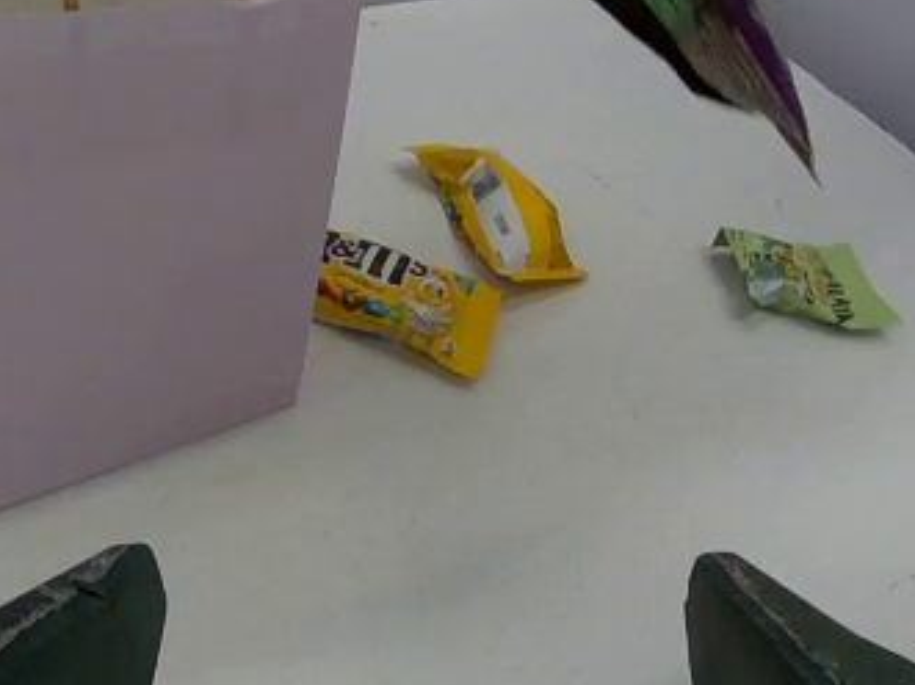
- Is the bag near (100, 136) positioned to the left or right of the gripper in this frame?
- For the bag, it's left.
- Tool tip moves 10 cm along its heading. Still short of the bag afterwards?
- yes
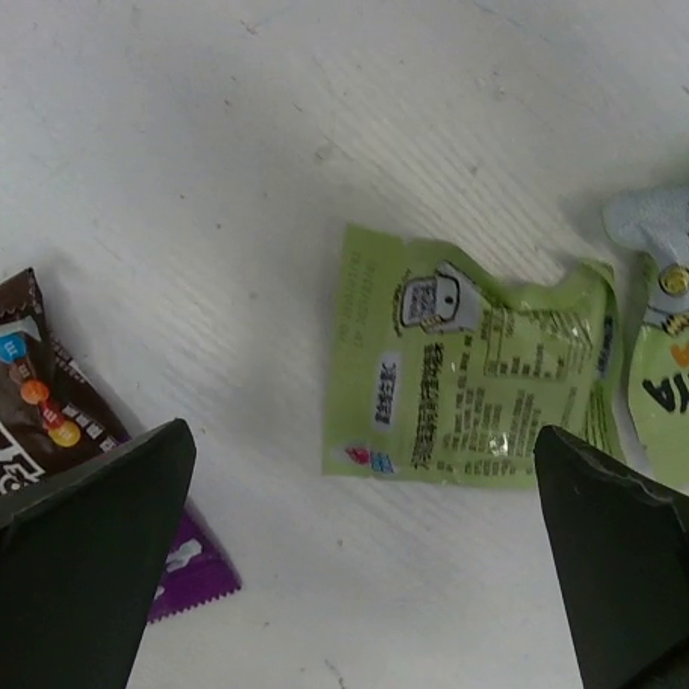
- Is the green packet near (455, 361) positioned to the left or right of the gripper in this frame?
- For the green packet near (455, 361), it's right.
- Tool tip moves 6 cm along its heading. Still short of the green packet near (455, 361) afterwards?
- no
